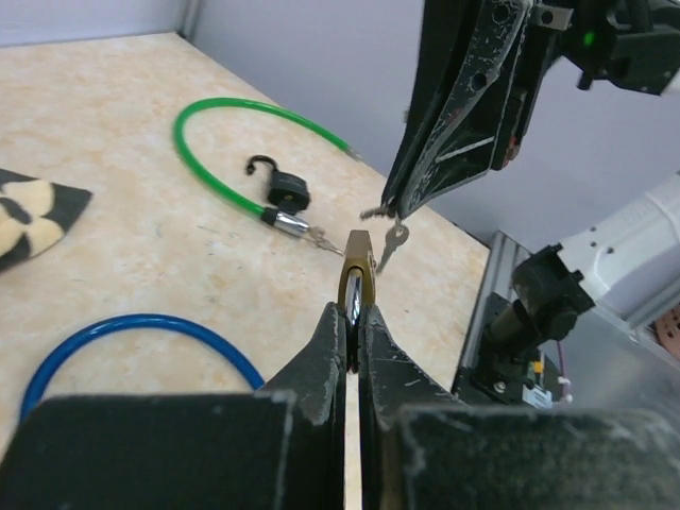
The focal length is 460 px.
Prompt: Need to know if the spot at pixel (627, 136) is further from the camera than the spot at pixel (362, 276).
Response: Yes

Prompt: Farther one, the spot at pixel (633, 49) or the spot at pixel (163, 102)? Answer in a sentence.
Response: In terms of distance to the camera, between the spot at pixel (633, 49) and the spot at pixel (163, 102) the larger belongs to the spot at pixel (163, 102).

Prompt: what is distance of the spot at pixel (312, 37) to the camera
Report lengths in cm. Answer in a sentence.
Response: The spot at pixel (312, 37) has a depth from the camera of 82.8 cm.

Prompt: What's the depth to the spot at pixel (140, 89)? Report lengths in cm. Answer in a sentence.
Response: From the lens, the spot at pixel (140, 89) is about 67.1 cm away.

Prompt: What's the camera's distance to the spot at pixel (668, 402)? Report lengths in cm. Answer in a sentence.
Response: The spot at pixel (668, 402) lies at roughly 69.9 cm from the camera.

Prompt: Estimate the true distance between the spot at pixel (140, 89) and the spot at pixel (668, 402). Report lengths in cm. Answer in a sentence.
Response: As the crow flies, the spot at pixel (140, 89) to the spot at pixel (668, 402) is 93.6 cm.

Prompt: Tell me the distance between the spot at pixel (627, 136) and the spot at pixel (312, 37). Report lengths in cm. Answer in a sentence.
Response: In the real scene, the spot at pixel (627, 136) and the spot at pixel (312, 37) are separated by 55.6 cm, point to point.

Prompt: Quick check: how far is the spot at pixel (633, 49) from the spot at pixel (362, 276)? Report lengths in cm. Answer in a sentence.
Response: Between the spot at pixel (633, 49) and the spot at pixel (362, 276), the distance is 26.9 cm.

